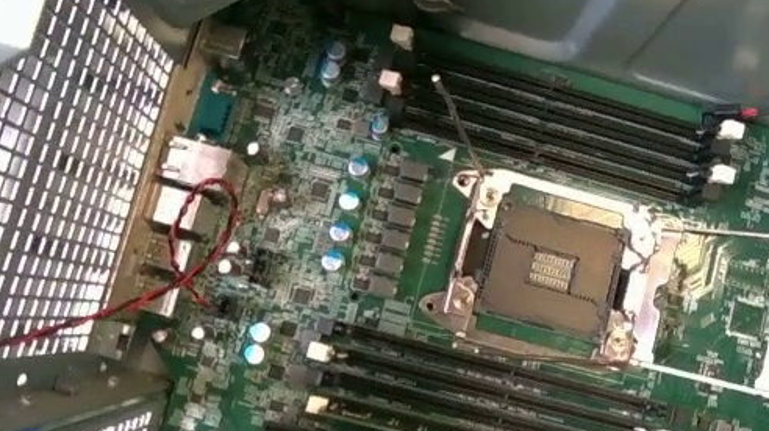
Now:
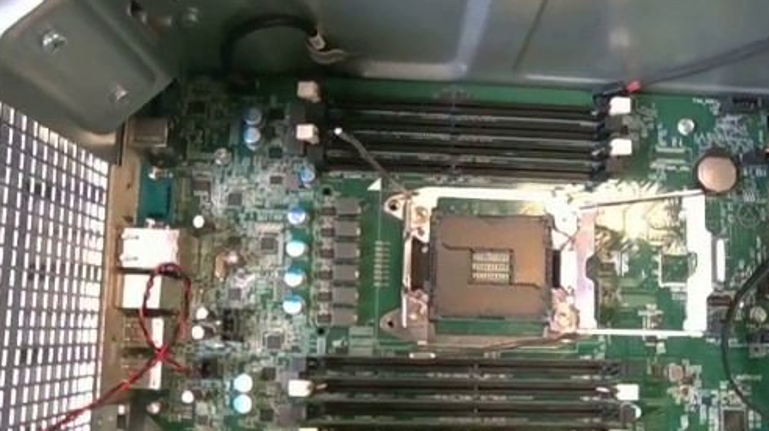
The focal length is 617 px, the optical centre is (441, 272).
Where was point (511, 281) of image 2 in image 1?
[570, 291]
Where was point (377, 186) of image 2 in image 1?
[450, 156]
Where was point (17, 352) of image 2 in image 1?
[30, 237]
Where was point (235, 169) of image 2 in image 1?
[303, 103]
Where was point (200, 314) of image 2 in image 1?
[232, 248]
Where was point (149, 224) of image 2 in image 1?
[199, 138]
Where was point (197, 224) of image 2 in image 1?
[251, 151]
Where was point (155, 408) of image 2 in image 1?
[161, 336]
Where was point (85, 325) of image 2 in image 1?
[108, 228]
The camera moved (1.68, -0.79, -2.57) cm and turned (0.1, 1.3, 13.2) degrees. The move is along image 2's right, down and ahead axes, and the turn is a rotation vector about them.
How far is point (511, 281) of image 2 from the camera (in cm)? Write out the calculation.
Match in image 1: (570, 291)
Lens distortion: small
Without the rotation = (570, 291) rotated by (-0.1, -1.3, -13.2) degrees = (557, 264)
Disparity in x = 557 - 511 = 46 px
Pixels from centre = 557 - 441 = 116 px
Depth = (focal length * move right - pixels from centre * move ahead) / disparity = (617 * 1.68 - 116 * (-2.57)) / 46 = (1036.56 - (-298.12)) / 46 = 1334.68 / 46 = 29.0 cm
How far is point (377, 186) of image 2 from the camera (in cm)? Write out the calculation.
Match in image 1: (450, 156)
Lens distortion: small
Without the rotation = (450, 156) rotated by (-0.1, -1.3, -13.2) degrees = (410, 160)
Disparity in x = 410 - 377 = 33 px
Pixels from centre = 410 - 441 = -31 px
Depth = (focal length * move right - pixels from centre * move ahead) / disparity = (617 * 1.68 - (-31) * (-2.57)) / 33 = (1036.56 - 79.67) / 33 = 956.89 / 33 = 29.0 cm
